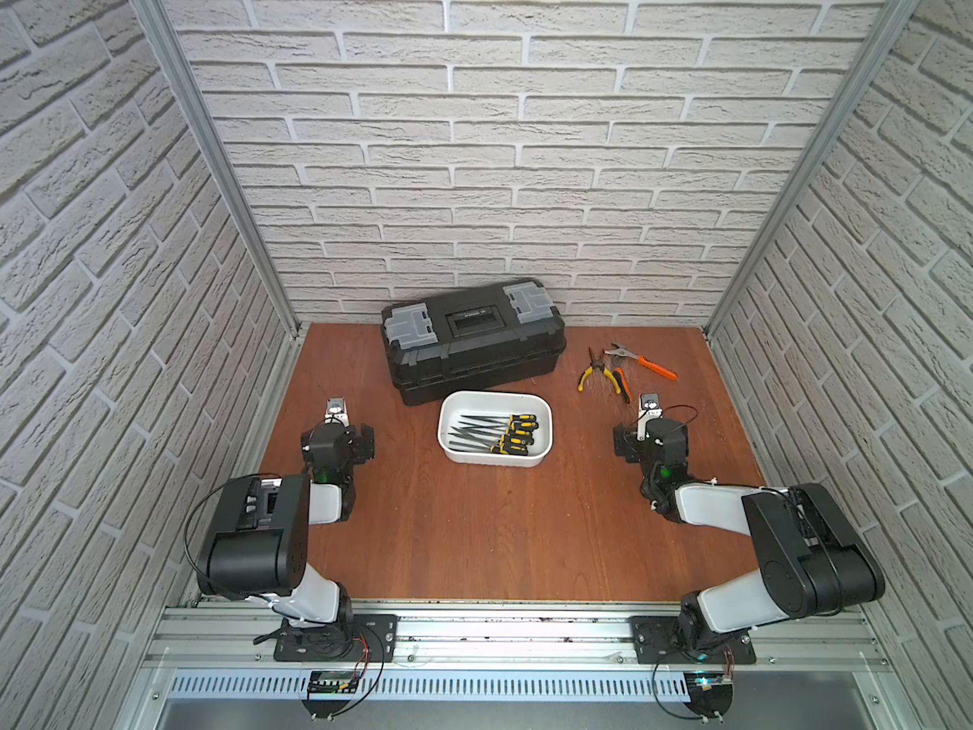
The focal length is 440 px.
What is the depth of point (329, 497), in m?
0.666
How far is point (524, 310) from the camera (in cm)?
102.0
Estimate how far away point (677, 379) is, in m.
1.115
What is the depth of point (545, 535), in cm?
87.6
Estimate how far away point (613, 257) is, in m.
1.097
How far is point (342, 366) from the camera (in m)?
1.151
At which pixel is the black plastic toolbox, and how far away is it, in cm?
(506, 333), 98.0 cm
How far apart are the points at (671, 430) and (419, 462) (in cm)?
52.1
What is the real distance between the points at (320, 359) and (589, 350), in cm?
72.1
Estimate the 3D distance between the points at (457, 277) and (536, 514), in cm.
61.8
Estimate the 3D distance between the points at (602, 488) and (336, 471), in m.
0.545
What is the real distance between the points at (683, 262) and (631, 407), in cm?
39.2
